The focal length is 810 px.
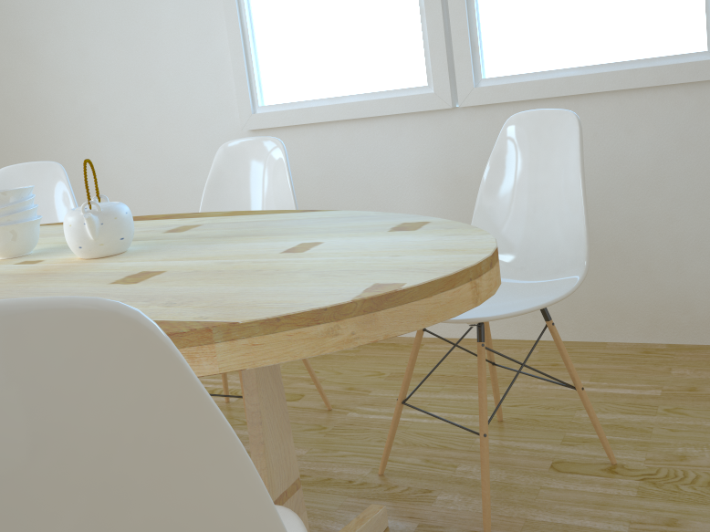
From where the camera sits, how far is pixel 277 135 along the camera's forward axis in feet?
10.9

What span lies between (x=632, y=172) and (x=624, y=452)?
1.05 metres

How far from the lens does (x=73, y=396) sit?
586 mm

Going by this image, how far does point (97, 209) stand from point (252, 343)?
0.75 metres

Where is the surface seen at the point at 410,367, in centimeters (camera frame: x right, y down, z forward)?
(14, 26, 211)

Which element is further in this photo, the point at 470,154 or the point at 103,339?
the point at 470,154

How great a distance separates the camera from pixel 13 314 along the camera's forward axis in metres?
0.56

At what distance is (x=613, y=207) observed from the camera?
111 inches

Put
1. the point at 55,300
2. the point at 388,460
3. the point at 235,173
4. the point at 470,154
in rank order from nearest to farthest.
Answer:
the point at 55,300
the point at 388,460
the point at 235,173
the point at 470,154

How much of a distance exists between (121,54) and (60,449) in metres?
3.27

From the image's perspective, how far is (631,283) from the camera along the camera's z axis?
2866 mm

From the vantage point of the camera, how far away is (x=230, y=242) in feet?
5.62

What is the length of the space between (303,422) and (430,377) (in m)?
0.50

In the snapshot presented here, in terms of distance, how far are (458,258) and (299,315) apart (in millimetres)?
317

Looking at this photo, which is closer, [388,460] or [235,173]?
[388,460]

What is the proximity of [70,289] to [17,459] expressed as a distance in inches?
34.6

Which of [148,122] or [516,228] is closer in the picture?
[516,228]

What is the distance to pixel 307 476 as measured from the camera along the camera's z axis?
7.30 ft

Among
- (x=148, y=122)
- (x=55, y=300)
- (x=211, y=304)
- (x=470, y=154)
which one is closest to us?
(x=55, y=300)

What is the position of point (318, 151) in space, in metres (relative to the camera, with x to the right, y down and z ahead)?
(-0.15, -0.46, 3.26)

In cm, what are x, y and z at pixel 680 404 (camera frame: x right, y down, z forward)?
(94, 40, 238)

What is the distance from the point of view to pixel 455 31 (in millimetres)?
2853

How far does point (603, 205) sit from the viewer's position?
9.31ft
